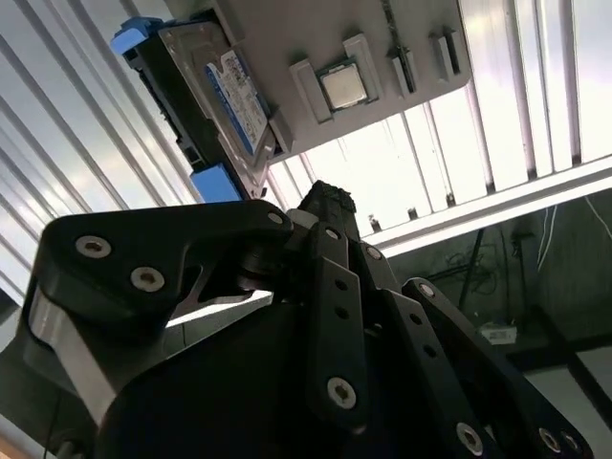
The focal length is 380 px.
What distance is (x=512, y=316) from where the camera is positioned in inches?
61.84

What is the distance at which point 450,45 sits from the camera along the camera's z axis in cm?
28.9

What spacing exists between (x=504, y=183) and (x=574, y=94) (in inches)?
3.71

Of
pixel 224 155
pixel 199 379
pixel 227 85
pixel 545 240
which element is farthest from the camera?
pixel 545 240

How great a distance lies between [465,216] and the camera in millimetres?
397

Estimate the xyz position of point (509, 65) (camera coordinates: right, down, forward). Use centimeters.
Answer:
(17.5, -13.8, 32.0)

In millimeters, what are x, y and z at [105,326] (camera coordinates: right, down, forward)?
(-36, 18, 68)

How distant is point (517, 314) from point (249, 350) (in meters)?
1.773

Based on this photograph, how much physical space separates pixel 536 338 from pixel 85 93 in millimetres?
1864

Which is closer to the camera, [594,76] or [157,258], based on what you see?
[157,258]

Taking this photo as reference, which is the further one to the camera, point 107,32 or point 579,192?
point 579,192

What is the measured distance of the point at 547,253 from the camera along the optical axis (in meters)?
1.412

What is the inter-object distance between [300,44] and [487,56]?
0.157 meters

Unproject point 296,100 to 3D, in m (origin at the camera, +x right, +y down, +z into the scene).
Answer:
(-0.006, -0.111, 0.331)

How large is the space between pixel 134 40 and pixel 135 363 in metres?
0.156

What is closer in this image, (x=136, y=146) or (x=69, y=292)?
(x=69, y=292)

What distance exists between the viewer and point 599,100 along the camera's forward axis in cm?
33.2

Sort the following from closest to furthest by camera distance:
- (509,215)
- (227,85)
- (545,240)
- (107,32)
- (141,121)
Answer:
(227,85) < (107,32) < (141,121) < (509,215) < (545,240)

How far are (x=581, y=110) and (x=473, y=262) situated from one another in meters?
1.096

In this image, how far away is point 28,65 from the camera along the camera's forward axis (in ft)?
1.091

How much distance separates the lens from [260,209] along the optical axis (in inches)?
4.39

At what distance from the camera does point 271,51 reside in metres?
0.312

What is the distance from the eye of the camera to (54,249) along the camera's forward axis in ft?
0.223
